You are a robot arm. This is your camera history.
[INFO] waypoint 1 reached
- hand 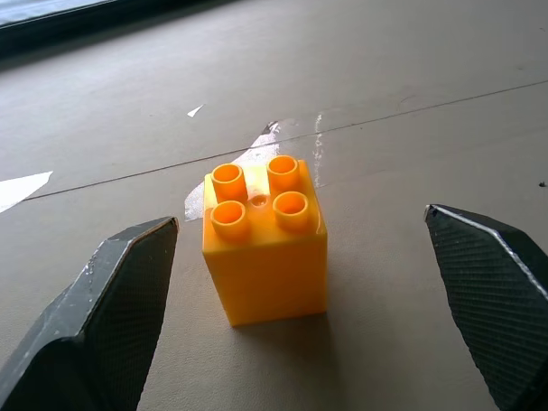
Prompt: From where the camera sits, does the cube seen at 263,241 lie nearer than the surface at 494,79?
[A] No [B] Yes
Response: B

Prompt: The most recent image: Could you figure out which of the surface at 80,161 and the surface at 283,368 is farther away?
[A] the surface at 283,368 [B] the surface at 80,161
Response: B

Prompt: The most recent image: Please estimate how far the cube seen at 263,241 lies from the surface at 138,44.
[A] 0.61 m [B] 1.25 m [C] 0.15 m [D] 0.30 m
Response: D

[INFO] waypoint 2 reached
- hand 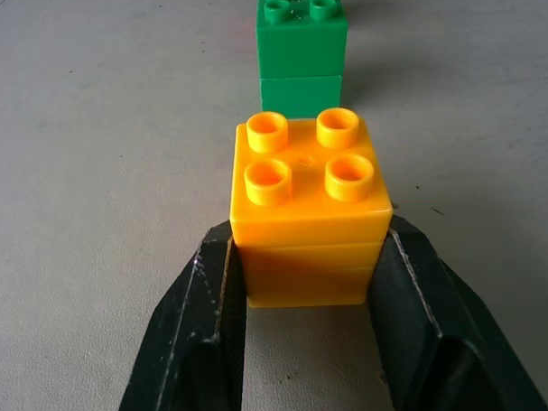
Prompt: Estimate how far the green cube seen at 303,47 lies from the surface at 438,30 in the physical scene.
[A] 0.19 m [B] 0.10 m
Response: B

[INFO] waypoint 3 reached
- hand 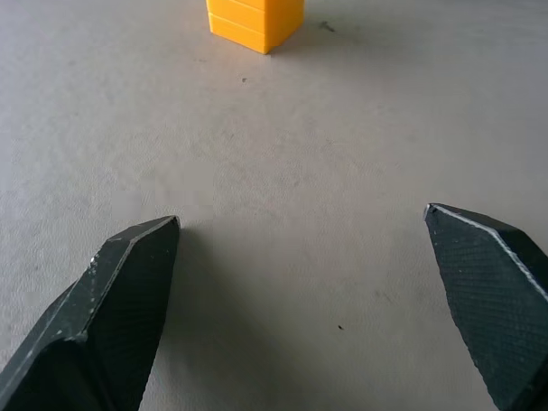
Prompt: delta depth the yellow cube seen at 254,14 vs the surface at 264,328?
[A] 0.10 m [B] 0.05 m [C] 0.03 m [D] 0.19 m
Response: B

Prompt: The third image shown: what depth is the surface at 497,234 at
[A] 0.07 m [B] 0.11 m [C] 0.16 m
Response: A

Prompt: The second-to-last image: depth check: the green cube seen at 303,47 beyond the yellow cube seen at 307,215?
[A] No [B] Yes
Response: B

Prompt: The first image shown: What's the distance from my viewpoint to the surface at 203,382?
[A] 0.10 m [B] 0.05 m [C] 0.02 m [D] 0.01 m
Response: A

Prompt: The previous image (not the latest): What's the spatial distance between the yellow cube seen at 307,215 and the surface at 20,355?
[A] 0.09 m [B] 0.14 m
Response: A

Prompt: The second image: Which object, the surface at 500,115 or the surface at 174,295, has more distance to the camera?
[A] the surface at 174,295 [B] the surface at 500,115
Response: B

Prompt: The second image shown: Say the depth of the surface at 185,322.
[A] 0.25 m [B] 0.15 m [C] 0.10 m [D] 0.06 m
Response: D

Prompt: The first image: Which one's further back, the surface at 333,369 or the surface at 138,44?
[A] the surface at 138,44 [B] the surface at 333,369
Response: A

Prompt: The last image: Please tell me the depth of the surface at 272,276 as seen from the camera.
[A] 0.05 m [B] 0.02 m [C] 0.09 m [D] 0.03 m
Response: C

